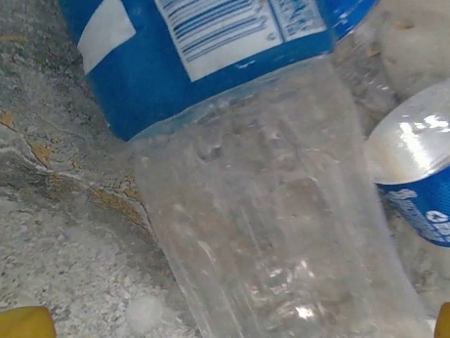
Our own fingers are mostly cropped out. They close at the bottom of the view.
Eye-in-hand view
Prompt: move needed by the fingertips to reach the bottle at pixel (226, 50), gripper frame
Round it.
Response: left by 0 centimetres, up by 6 centimetres and forward by 1 centimetre

